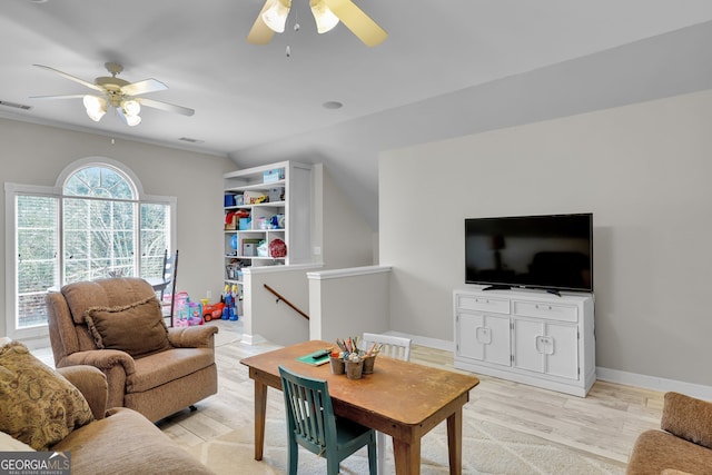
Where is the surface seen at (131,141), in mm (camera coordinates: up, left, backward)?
(1415, 3314, -5621)

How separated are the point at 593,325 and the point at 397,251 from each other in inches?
88.3

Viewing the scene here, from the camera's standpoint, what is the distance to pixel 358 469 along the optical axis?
2172 mm

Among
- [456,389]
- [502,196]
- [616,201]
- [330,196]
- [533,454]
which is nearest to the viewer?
[456,389]

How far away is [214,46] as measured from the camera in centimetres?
295

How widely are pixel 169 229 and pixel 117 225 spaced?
2.38 feet

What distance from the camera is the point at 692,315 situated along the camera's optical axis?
121 inches

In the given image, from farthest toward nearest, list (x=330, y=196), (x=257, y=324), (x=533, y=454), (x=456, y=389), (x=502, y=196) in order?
(x=330, y=196) > (x=257, y=324) > (x=502, y=196) > (x=533, y=454) > (x=456, y=389)

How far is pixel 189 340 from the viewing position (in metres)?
2.97

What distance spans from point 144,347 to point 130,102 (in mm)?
2069

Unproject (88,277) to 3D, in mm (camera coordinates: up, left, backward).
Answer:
(-551, 3681, -5230)

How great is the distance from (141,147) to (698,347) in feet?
22.7

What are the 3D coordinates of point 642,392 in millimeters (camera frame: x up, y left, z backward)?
(-1297, -2402, -3188)

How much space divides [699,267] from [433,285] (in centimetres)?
239

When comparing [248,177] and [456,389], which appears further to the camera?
[248,177]

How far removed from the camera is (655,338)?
3.23 metres

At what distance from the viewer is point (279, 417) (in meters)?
2.79

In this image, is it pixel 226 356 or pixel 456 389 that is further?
pixel 226 356

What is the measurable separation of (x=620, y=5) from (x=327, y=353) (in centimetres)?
285

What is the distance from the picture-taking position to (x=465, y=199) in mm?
4289

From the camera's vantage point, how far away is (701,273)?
10.00 feet

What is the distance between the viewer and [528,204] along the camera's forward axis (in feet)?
12.7
